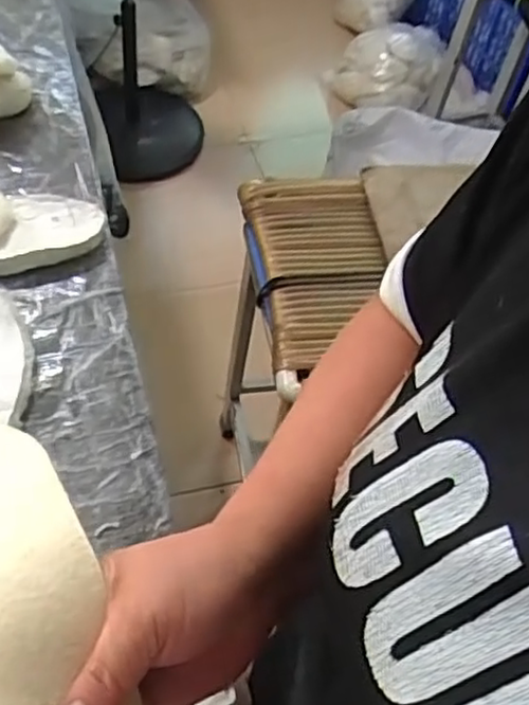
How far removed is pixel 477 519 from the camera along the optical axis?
249mm

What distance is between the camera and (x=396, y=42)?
2040 mm

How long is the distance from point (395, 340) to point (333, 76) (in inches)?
72.78

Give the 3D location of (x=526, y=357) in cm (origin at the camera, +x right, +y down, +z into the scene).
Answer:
(8.8, 0.2, 25.8)

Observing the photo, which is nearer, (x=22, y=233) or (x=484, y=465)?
(x=484, y=465)

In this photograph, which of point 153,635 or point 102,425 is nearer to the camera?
point 153,635

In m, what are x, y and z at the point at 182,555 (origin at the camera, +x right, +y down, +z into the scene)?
(-0.036, 0.090, 0.328)

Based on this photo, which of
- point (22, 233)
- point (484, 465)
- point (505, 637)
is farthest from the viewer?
point (22, 233)

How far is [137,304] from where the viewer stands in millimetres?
1633

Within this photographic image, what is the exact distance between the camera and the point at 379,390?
1.271 feet

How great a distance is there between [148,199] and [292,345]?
3.345ft

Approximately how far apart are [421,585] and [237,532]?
0.10 metres

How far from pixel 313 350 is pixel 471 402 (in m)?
0.65

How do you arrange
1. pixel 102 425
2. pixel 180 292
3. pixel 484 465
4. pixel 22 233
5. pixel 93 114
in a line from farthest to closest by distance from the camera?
pixel 180 292, pixel 93 114, pixel 22 233, pixel 102 425, pixel 484 465

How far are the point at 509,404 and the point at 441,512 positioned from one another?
4.3 centimetres

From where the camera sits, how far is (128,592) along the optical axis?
309mm

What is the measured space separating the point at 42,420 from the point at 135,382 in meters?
0.09

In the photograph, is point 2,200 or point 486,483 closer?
point 486,483

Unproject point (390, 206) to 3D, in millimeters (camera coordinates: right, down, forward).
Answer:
(180, -208, 1083)

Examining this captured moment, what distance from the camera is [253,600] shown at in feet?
1.06

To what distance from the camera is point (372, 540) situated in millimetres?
278

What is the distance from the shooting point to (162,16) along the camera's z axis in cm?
201.6

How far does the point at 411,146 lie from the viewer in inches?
71.36
